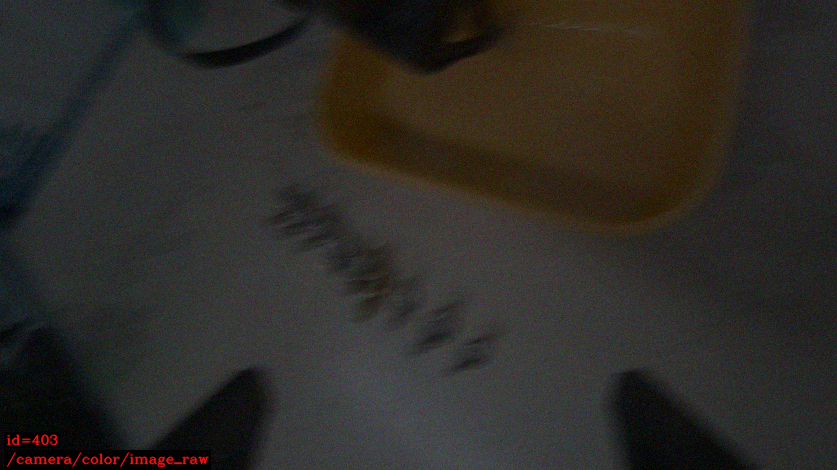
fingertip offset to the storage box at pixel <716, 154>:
13 cm to the right, 2 cm up, 10 cm forward.
